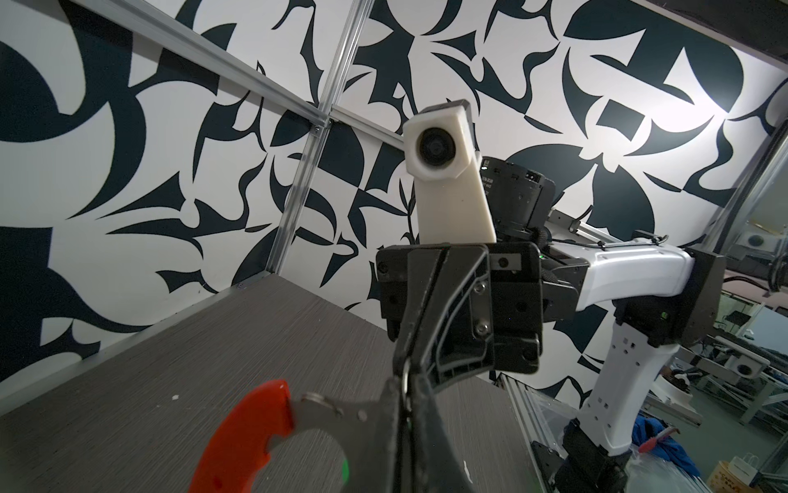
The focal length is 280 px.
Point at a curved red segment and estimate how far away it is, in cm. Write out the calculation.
Pixel: (236, 456)
Edge pixels: (220, 425), (269, 459)
Apparent size = sqrt((269 - 220)**2 + (459 - 425)**2) = 60 px
True size ~ 2.2 cm
Depth = focal length * true size / apparent size = 280 * 2.2 / 60 = 10.3 cm
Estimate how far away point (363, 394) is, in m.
0.53
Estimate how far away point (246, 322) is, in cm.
56.0
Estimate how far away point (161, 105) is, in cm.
35.8
